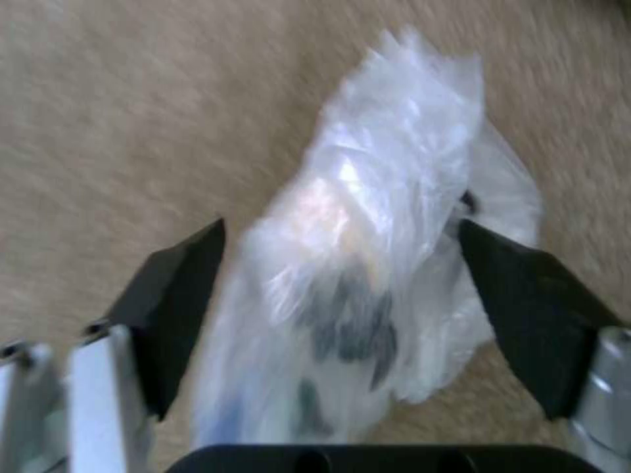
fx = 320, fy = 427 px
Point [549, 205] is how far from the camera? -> It's roughly 14.7 cm from the lens.
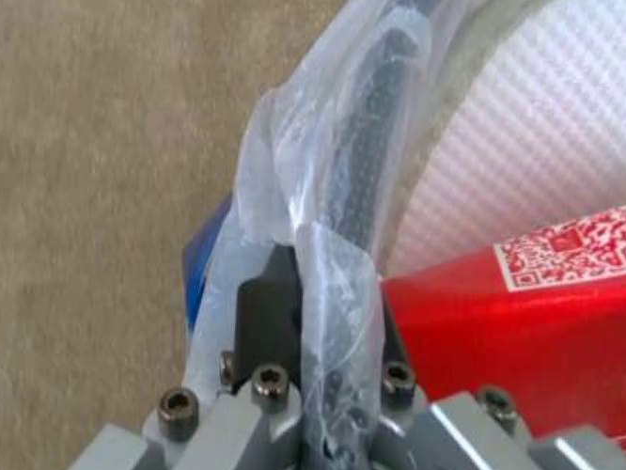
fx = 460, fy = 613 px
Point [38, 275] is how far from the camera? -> It's roughly 41.4 cm from the lens.
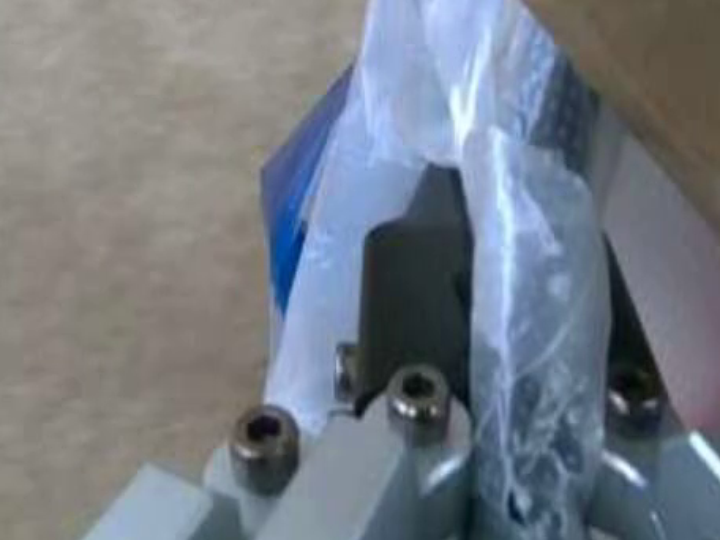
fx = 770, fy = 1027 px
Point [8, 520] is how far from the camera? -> It's roughly 39.0 cm from the lens.
